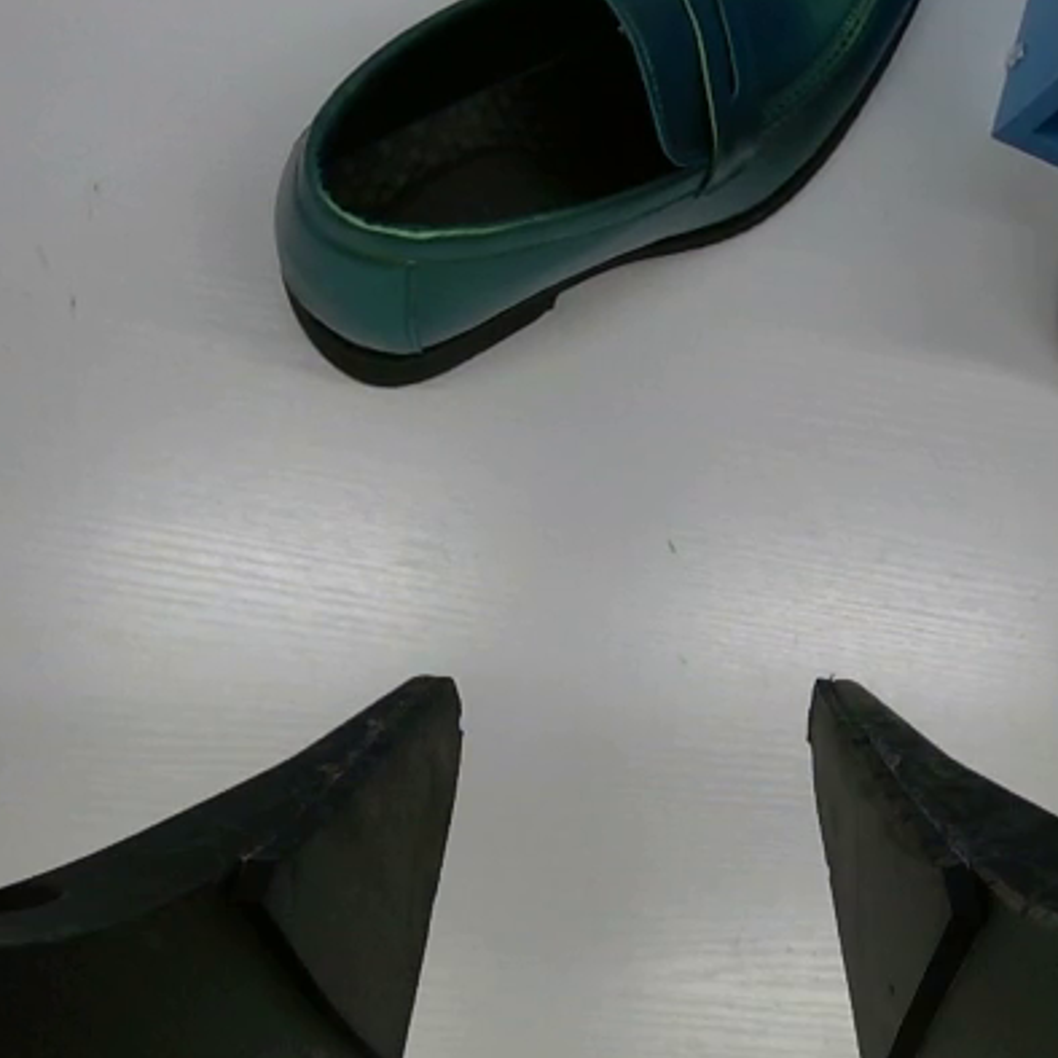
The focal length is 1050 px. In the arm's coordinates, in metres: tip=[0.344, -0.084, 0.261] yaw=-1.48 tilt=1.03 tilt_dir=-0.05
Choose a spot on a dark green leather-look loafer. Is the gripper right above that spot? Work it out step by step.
Dark green leather-look loafer: at (627, 122)
Where the gripper would land: (502, 706)
Gap right in the picture ≈ 0.036 m
Gap up in the picture ≈ 0.203 m
Picture right, in the arm's axes = (cos(yaw), sin(yaw)) = (cos(-1.48), sin(-1.48)) = (0.091, -0.996)
Picture up, in the arm's axes = (-sin(yaw), cos(yaw)) = (0.996, 0.091)
Move = gap right × picture right + gap up × picture up = 0.036 × (0.091, -0.996) + 0.203 × (0.996, 0.091) = (0.205, -0.017) m
Target = tip + move = (0.344, -0.084) + (0.205, -0.017) = (0.549, -0.101) m
Distance to move = √(0.205² + (-0.017)²) = 0.206 m
Lined up (within 0.02 m)? 0.206 ≥ 0.02, so no
